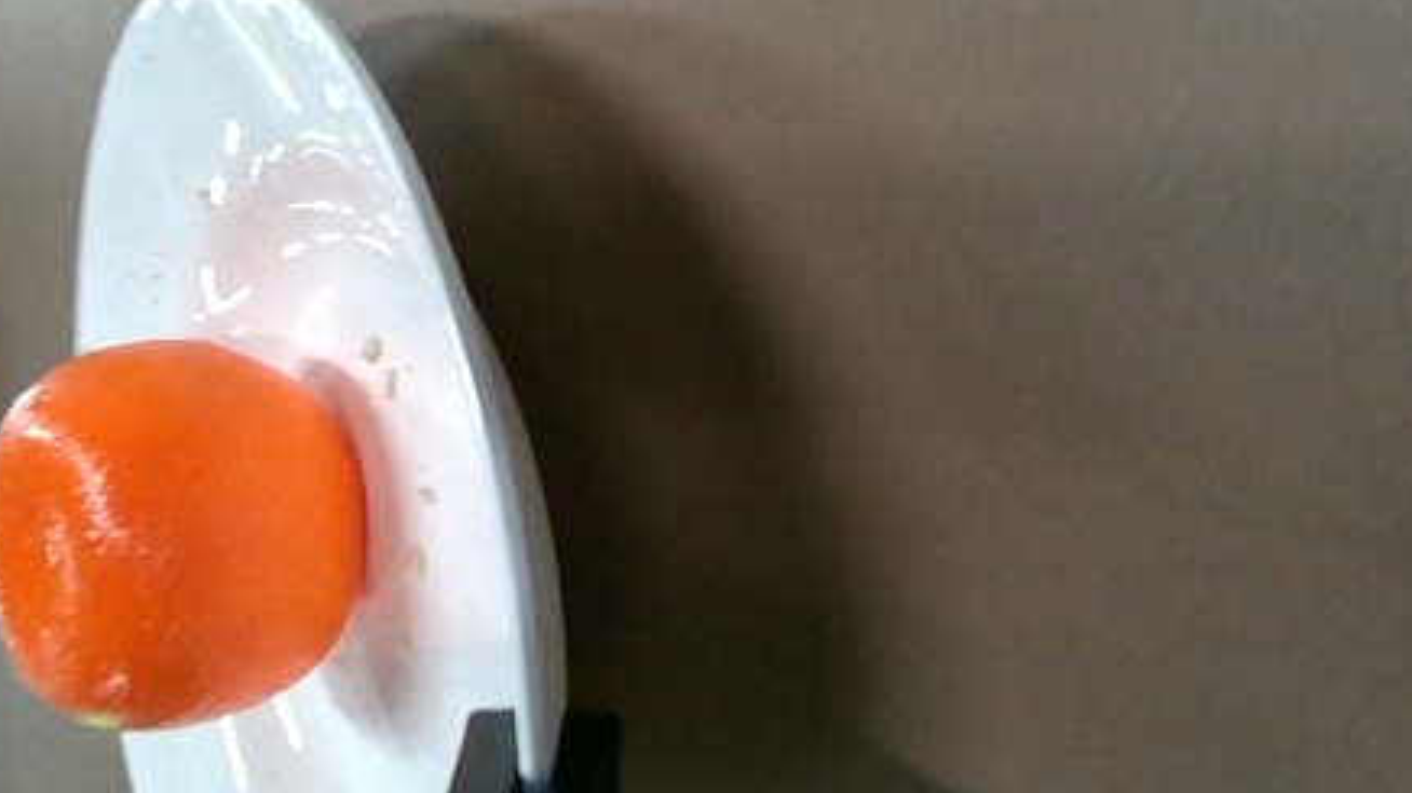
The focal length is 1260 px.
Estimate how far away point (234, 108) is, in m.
0.225
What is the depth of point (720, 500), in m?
0.176
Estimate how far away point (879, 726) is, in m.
0.158
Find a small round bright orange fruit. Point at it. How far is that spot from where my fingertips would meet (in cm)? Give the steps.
Where the fingertips would meet: pixel (550, 791), depth ~ 16.4 cm
Small round bright orange fruit: pixel (166, 493), depth ~ 20.1 cm
Forward = object depth - fingertip depth = 20.1 - 16.4 = 3.7 cm
Right of the fingertips ~ -6.4 cm
Down from the fingertips ~ -3.4 cm
Total distance = sqrt(forward**2 + right**2 + down**2) = sqrt(3.7**2 + (-6.4)**2 + (-3.4)**2) = 8.1 cm
